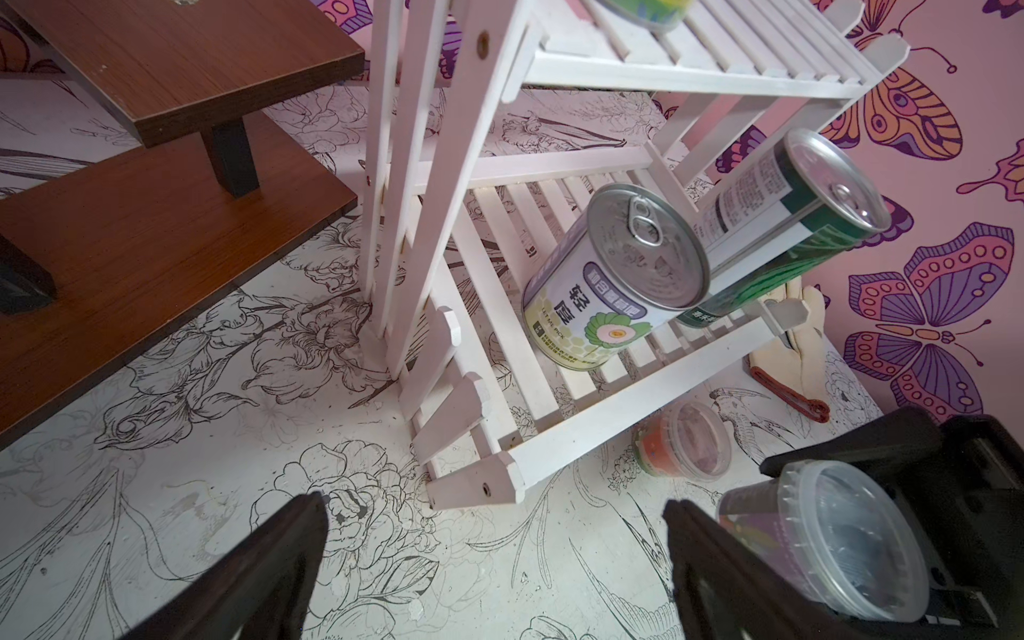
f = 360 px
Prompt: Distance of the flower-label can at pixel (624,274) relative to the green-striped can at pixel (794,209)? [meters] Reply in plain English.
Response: distance from the green-striped can at pixel (794,209) to the flower-label can at pixel (624,274) is roughly 0.119 m

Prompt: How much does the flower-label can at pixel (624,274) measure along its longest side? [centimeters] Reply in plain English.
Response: The real-world length of the flower-label can at pixel (624,274) comes to approximately 10.9 cm.

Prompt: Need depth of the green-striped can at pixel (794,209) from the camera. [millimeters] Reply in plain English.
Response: The camera is separated from the green-striped can at pixel (794,209) by 201 mm.

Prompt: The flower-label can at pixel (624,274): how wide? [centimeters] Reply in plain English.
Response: The physical width of the flower-label can at pixel (624,274) comes out to 6.5 cm.

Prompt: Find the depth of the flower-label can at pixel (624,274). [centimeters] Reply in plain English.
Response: The flower-label can at pixel (624,274) has a depth from the camera of 16.8 cm.

